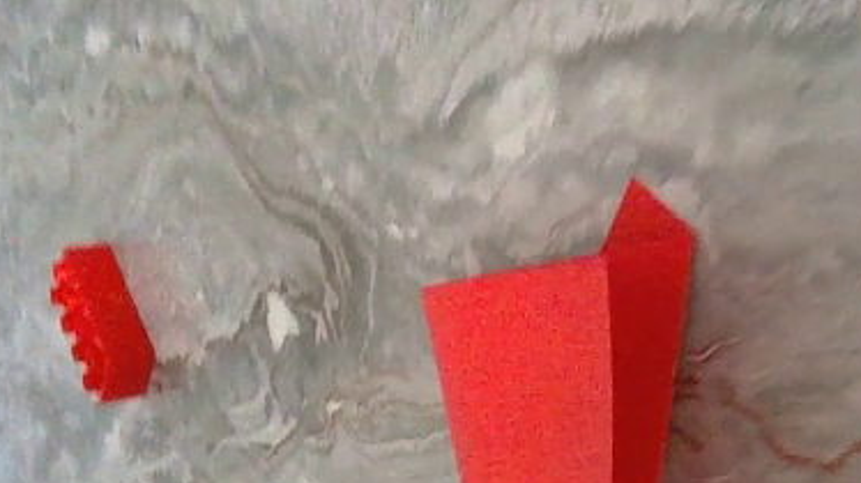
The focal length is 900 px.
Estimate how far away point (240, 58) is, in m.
0.27
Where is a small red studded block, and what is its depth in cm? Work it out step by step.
Location: (104, 327)
Edge pixels: (73, 249), (130, 397)
Size in pixels = √((130 − 73)² + (397 − 249)²) = 159 px
Actual size ≈ 6.9 cm
Depth = focal length × actual size ÷ size in pixels = 900 × 6.9 ÷ 159 = 39.1 cm
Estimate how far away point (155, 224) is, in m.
0.35
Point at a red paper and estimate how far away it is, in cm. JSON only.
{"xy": [558, 353], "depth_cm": 16.4}
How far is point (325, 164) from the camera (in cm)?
24.1
